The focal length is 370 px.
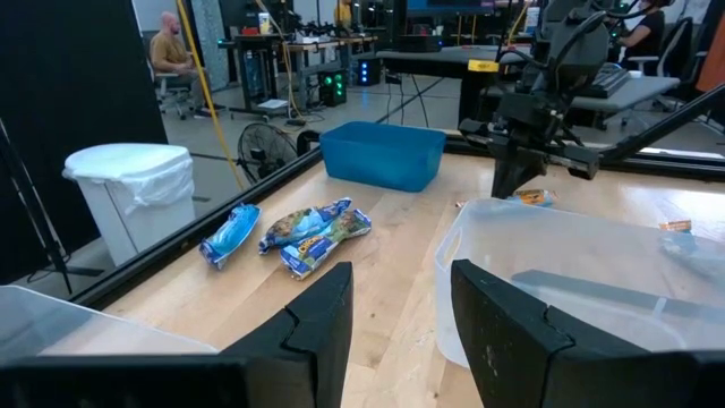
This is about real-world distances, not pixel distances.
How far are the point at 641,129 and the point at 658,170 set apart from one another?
7.5 centimetres

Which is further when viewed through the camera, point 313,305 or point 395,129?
point 395,129

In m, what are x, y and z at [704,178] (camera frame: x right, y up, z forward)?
(0.558, 0.048, 0.598)

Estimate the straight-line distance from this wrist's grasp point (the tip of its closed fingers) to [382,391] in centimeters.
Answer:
18.6

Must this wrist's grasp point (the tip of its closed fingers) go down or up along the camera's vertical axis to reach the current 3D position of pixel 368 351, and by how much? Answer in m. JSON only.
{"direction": "down", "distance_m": 0.096}

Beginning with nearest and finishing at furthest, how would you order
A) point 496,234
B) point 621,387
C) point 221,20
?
1. point 621,387
2. point 496,234
3. point 221,20

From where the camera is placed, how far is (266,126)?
2.023 metres

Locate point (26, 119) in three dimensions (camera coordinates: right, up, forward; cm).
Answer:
(-150.3, 39.0, 161.0)

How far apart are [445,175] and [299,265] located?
0.344 m

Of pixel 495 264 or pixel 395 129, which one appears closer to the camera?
pixel 495 264

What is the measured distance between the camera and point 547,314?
70mm

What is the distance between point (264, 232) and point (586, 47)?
1.424 ft

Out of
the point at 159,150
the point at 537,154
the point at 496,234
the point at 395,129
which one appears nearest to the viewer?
the point at 496,234

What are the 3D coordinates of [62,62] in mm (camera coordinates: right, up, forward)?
(-1421, 679, 1704)

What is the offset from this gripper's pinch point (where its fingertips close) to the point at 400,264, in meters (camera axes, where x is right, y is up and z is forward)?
(0.028, -0.042, 0.286)

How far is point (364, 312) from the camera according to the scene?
33.1 cm

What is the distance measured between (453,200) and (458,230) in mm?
236

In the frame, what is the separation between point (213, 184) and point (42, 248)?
3.845 feet

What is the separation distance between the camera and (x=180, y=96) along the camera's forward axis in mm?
4262

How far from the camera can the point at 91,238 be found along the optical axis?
6.470 ft

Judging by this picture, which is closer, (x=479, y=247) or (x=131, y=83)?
(x=479, y=247)

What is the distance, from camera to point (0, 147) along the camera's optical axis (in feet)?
5.026

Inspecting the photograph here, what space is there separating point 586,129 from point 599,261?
71.5 centimetres

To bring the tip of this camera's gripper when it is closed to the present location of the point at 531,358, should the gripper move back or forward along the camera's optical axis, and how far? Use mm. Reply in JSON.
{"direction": "back", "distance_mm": 46}

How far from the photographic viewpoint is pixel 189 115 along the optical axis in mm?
4477

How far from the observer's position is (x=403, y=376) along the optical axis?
0.269 metres

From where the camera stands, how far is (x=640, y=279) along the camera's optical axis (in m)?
0.324
